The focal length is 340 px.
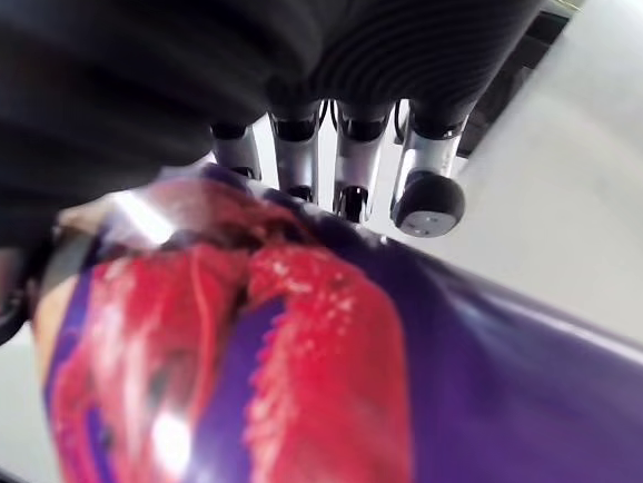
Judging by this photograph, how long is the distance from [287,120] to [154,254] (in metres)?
0.060

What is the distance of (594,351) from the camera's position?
0.074 metres

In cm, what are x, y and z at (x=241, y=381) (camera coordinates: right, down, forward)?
(-1.5, 2.6, 6.0)

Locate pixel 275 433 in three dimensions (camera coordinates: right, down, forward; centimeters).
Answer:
(-0.8, 3.5, 5.9)

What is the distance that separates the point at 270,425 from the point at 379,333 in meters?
0.028

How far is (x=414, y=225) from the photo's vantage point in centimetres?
12.6

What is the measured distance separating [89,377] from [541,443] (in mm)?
88

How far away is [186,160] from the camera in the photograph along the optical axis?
0.062 meters

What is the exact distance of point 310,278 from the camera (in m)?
0.075

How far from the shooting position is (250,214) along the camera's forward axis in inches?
3.17

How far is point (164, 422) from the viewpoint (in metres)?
0.059

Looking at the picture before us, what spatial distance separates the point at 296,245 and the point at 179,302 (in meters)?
0.028

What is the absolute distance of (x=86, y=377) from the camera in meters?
0.066

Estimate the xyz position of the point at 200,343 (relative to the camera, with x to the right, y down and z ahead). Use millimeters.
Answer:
(-23, 20, 62)

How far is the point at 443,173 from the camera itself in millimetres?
125

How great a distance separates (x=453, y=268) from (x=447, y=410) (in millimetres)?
30

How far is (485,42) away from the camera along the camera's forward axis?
66 millimetres

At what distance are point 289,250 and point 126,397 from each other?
4.4cm
